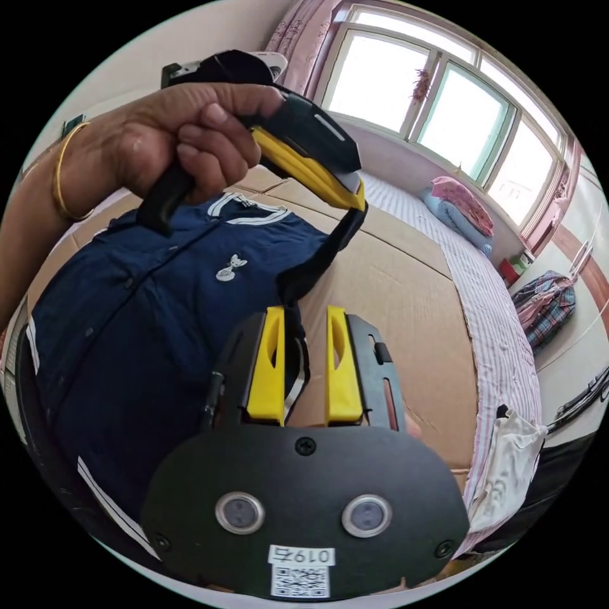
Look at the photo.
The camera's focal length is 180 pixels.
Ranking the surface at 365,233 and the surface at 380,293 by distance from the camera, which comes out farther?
Probably the surface at 365,233.
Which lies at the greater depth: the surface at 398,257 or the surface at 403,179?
Looks like the surface at 403,179.
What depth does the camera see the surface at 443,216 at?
It's about 172.6 cm away.
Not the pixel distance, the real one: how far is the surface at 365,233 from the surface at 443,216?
Roughly 194.9 cm in a straight line.
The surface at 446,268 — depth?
I'd say 84.4 cm.
